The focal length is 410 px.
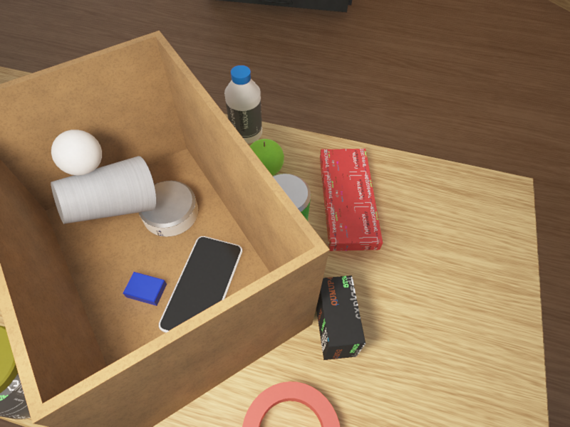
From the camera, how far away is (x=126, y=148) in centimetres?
64.0

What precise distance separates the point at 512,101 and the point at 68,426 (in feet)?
6.426

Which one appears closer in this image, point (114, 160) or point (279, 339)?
point (279, 339)

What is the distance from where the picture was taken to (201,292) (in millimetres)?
565

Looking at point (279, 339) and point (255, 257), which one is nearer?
point (279, 339)

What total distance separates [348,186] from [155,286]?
0.325 m

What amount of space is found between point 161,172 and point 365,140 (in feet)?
3.649

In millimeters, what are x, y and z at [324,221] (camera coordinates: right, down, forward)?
(62, 13, 642)

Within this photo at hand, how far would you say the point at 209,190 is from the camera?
0.667 m

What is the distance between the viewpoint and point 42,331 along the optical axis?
37.0 cm

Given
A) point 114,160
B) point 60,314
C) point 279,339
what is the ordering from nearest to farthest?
point 60,314 < point 279,339 < point 114,160

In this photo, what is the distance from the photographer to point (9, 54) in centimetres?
189.0

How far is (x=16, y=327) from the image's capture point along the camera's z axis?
0.328m

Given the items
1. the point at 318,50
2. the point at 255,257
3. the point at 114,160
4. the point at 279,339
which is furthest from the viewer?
the point at 318,50

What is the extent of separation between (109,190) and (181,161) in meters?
0.188

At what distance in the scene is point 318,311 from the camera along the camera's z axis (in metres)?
0.539

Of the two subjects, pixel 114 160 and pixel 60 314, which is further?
pixel 114 160

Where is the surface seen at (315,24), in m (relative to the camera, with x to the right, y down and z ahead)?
(0.151, -0.942, 2.047)

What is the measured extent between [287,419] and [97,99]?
478mm

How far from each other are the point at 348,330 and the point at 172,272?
0.265 meters

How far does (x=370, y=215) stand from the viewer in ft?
2.039

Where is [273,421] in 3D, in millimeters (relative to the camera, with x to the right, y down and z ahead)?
(-14, 249, 491)

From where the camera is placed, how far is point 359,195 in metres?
0.642
